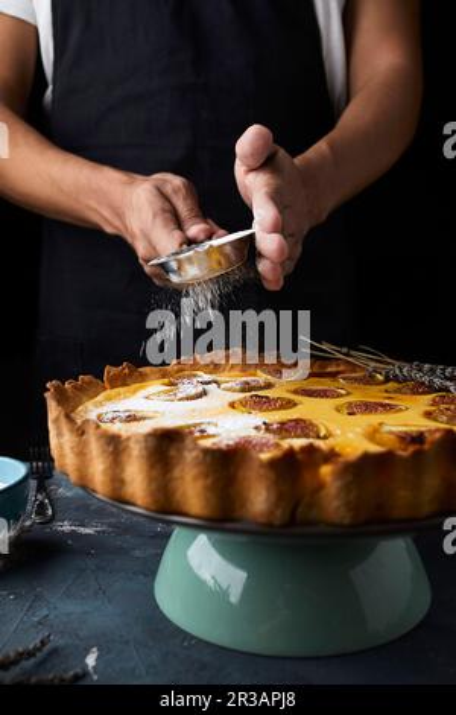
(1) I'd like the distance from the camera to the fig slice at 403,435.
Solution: Approx. 86.4 cm
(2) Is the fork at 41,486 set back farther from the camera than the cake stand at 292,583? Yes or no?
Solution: Yes
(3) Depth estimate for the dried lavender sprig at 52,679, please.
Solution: Approx. 80.6 cm
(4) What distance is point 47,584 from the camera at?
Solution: Approx. 92.9 cm
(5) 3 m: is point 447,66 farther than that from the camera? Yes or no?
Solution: No
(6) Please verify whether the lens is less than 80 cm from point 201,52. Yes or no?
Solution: No
